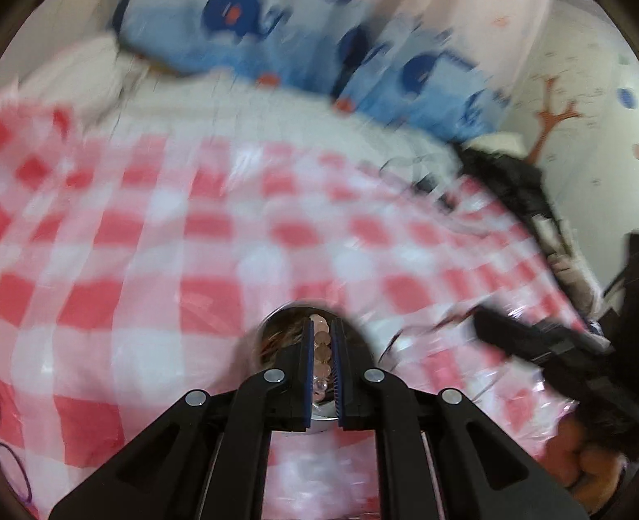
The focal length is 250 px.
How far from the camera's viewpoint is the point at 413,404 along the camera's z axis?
64mm

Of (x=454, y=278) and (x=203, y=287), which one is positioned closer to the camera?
(x=203, y=287)

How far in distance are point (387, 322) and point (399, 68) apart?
0.829 m

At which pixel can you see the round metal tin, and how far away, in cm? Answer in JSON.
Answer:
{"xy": [280, 332], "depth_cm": 18.0}

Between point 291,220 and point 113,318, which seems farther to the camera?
point 291,220

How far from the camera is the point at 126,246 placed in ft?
0.689

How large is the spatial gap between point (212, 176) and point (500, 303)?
1.649 feet

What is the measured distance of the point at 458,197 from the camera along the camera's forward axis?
66.8cm

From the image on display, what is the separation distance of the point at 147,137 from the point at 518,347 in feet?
1.602

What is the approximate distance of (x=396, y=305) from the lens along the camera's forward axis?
279 millimetres

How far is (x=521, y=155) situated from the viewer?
66.1 cm

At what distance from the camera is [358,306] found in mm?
266

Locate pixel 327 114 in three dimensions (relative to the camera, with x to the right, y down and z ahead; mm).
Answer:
(24, -443, 683)

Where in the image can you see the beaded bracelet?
(322,352)

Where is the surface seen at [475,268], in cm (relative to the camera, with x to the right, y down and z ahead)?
(27.1, 1.5, 38.3)

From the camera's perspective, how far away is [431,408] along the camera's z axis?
2.55 inches

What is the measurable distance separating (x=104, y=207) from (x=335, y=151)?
48.5 cm

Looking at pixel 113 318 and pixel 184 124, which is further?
pixel 184 124

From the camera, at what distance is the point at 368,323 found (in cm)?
25.6
